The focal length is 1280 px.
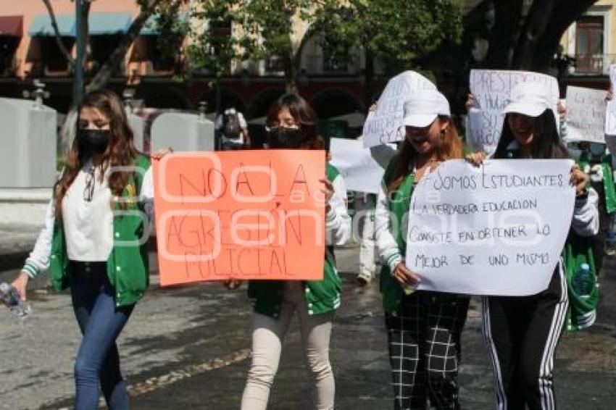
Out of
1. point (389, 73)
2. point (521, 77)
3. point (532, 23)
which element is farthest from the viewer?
point (389, 73)

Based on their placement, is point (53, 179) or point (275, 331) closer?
point (275, 331)

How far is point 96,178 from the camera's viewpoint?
5551mm

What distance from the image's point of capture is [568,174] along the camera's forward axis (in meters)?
5.18

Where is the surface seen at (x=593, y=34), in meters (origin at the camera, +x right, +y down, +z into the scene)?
(12.55, -7.49, 56.09)

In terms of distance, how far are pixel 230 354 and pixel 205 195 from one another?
3.12 meters

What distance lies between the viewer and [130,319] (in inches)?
401

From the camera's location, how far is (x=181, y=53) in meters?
38.5

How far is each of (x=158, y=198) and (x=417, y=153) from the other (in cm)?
116

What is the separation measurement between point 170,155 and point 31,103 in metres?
10.4

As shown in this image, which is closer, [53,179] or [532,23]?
[53,179]

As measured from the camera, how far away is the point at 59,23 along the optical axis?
57250 millimetres

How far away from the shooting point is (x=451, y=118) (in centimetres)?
548

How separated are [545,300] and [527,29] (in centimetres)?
2493

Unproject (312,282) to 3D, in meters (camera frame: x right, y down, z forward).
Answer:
(0.02, 0.34, 5.61)

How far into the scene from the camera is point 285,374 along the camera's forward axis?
25.8 ft

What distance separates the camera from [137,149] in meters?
5.73

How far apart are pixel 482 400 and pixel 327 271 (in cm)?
177

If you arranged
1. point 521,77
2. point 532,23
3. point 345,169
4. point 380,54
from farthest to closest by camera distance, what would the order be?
point 380,54 → point 532,23 → point 345,169 → point 521,77

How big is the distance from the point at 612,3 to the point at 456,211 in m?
52.1

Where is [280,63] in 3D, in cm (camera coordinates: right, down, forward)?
(-119, -620, 5594)

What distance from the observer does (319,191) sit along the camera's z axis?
18.2 feet
